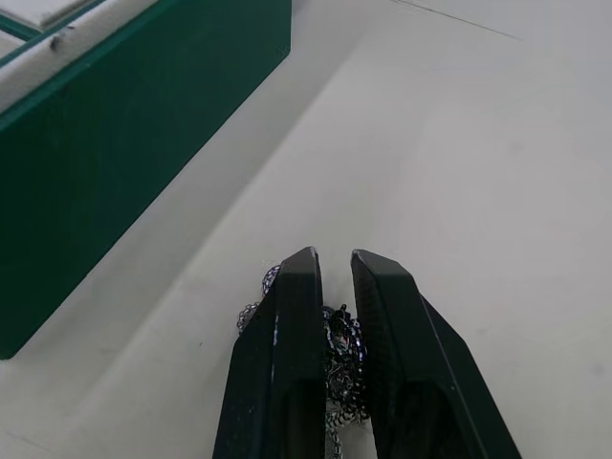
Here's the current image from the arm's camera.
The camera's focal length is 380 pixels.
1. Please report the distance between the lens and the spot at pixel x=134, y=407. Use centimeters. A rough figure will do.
Depth: 10 cm.
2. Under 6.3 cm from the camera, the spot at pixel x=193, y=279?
No.
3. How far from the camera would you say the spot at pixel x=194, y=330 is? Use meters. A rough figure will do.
About 0.11 m.
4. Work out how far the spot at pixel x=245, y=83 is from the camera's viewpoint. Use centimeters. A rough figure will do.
Roughly 16 cm.
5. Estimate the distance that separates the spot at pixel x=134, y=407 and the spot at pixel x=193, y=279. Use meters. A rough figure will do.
~0.04 m
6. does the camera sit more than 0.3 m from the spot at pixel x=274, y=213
No.
